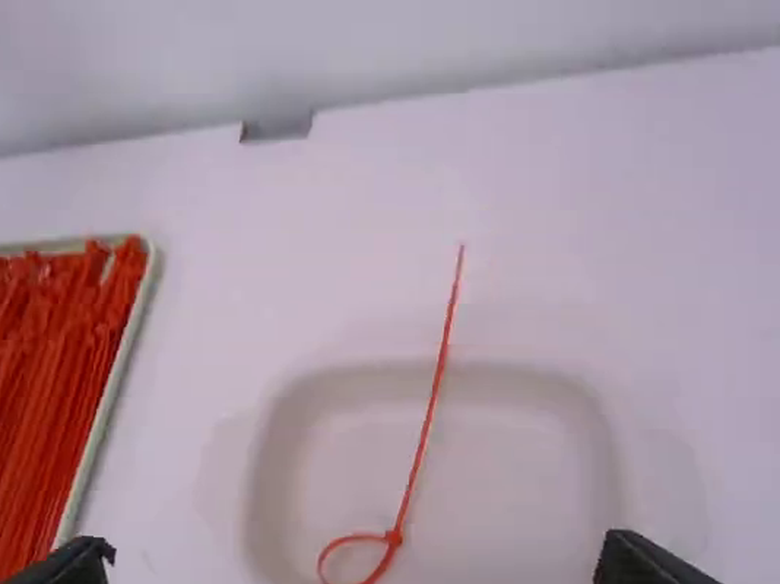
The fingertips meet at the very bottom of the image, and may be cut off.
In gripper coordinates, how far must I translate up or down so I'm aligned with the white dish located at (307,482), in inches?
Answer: down by 5.3
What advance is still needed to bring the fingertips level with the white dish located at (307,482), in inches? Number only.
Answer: 7.6
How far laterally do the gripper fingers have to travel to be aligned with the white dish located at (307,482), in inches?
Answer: left by 1.1
